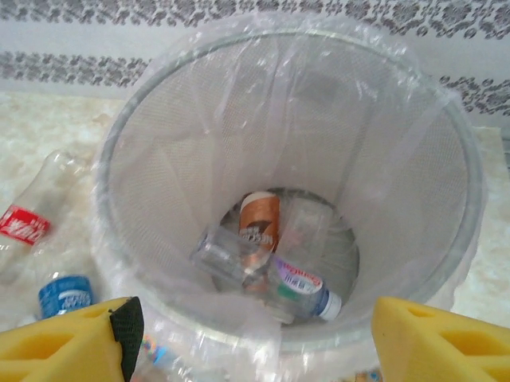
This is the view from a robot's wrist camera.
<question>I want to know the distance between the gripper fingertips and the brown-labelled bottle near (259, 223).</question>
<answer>13.4 inches in a straight line.</answer>
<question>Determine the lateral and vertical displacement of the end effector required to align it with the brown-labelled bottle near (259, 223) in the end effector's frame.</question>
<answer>It's 0.3 inches to the right and 6.0 inches down.</answer>
